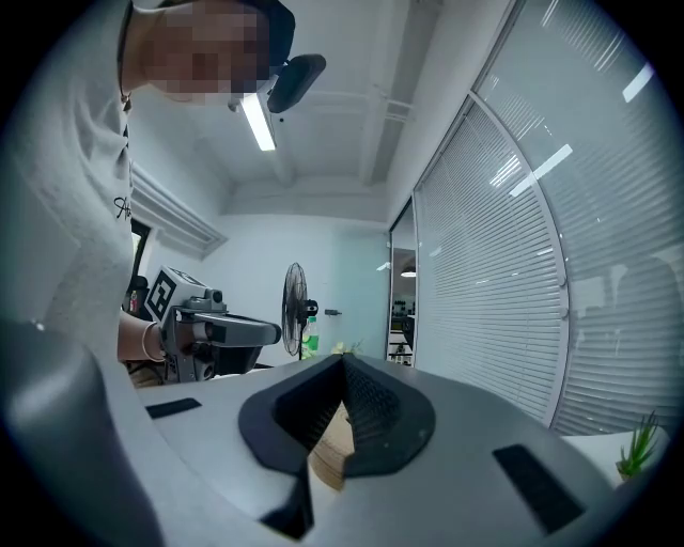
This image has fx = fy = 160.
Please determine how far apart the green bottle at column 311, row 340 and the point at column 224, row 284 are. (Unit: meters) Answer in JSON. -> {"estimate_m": 2.51}
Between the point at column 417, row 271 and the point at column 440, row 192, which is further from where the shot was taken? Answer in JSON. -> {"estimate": "point at column 417, row 271"}
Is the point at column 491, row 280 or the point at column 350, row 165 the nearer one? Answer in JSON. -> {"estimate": "point at column 491, row 280"}
